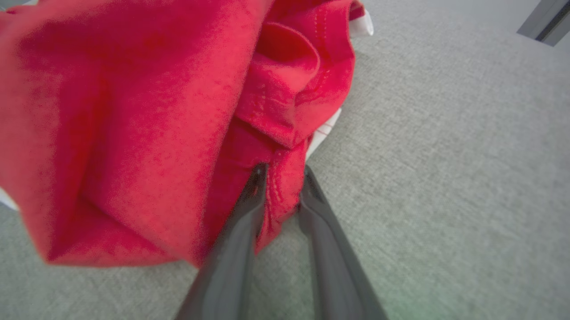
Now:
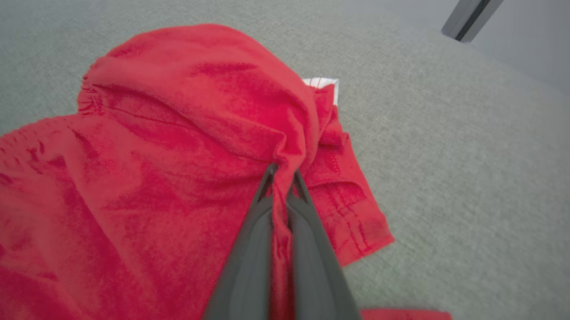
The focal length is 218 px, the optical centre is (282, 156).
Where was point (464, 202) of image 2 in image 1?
out of view
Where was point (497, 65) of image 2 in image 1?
out of view
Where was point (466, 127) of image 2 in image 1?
out of view
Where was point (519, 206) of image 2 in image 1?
out of view
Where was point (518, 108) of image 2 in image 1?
out of view
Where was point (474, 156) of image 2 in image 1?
out of view
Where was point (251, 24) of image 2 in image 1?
hidden
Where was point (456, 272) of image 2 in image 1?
out of view
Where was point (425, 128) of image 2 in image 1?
out of view
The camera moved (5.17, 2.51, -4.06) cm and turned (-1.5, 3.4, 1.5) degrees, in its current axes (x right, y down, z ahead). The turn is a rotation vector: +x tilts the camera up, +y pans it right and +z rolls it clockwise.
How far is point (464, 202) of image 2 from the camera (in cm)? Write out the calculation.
Same point in image 1: out of view, so can't triangulate
Estimated depth ≈ 11.6 cm
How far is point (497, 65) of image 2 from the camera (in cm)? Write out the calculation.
Same point in image 1: out of view, so can't triangulate
Estimated depth ≈ 20.1 cm
